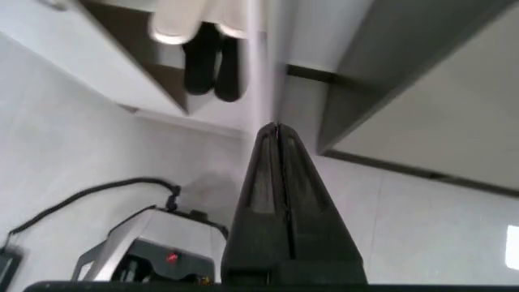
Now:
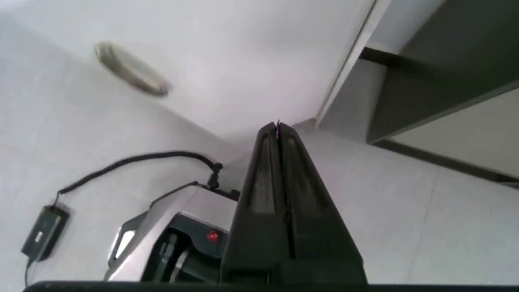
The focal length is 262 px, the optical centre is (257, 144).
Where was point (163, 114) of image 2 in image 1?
[120, 143]
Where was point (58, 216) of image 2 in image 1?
[10, 259]
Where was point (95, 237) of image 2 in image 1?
[51, 276]
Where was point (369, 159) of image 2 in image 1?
[320, 169]
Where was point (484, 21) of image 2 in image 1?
[377, 45]
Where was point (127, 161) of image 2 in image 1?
[85, 192]
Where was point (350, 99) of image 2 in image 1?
[298, 115]
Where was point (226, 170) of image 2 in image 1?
[185, 192]
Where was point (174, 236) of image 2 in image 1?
[134, 262]
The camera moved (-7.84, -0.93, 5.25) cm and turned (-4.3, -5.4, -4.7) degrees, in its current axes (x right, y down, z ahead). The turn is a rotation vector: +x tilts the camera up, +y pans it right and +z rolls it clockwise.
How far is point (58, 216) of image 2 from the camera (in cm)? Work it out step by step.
Match in image 1: (10, 259)
Lens distortion: too large to triangulate
Estimated depth: about 109.2 cm
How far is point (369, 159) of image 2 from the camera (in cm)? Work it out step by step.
Match in image 1: (320, 169)
Lens distortion: small
Without the rotation = (320, 169) rotated by (4.3, 5.4, 4.7) degrees = (345, 156)
Parallax in x = 345 - 369 = -24 px
Pixels from centre = 345 - 257 = 88 px
Depth = (focal length * move right - pixels from centre * move ahead) / parallax = (262 * (-7.84) - 88 * 5.25) / (-24) = (-2054.08 - 462) / (-24) = -2516.08 / (-24) = 104.8 cm
